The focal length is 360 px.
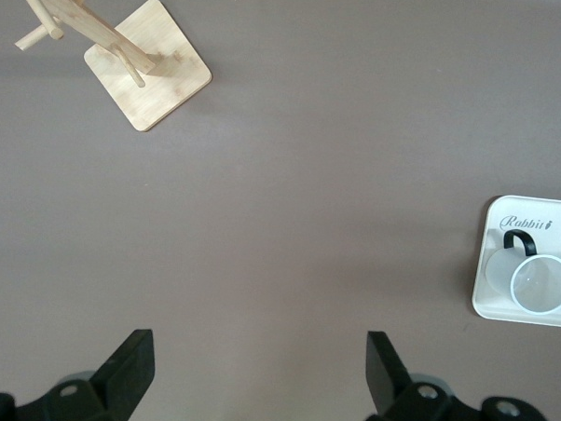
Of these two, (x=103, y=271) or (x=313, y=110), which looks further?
(x=103, y=271)

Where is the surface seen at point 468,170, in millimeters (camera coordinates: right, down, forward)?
(322, -68, 615)

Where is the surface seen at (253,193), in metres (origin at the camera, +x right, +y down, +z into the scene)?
(-0.046, -0.030, 0.633)

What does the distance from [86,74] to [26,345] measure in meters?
0.515

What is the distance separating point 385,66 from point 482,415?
1.961 ft

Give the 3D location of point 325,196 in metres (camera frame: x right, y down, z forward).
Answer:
(0.078, -0.023, 0.629)

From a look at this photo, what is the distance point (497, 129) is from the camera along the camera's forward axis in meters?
0.605

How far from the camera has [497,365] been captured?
651 mm

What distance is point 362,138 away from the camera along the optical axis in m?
0.616

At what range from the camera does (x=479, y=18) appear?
586 mm

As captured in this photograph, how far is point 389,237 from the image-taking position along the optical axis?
633 millimetres

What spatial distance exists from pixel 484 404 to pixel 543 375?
741mm

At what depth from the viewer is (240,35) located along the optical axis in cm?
60.5

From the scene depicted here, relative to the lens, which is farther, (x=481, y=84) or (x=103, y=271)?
(x=103, y=271)

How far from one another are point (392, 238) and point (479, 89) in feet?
0.944

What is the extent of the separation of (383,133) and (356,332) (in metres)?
0.358

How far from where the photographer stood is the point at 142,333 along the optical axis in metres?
0.143

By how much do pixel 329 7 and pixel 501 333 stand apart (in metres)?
0.645

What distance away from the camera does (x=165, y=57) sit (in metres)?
0.607

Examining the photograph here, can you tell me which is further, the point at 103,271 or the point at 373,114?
the point at 103,271

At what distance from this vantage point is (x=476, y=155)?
0.611 metres
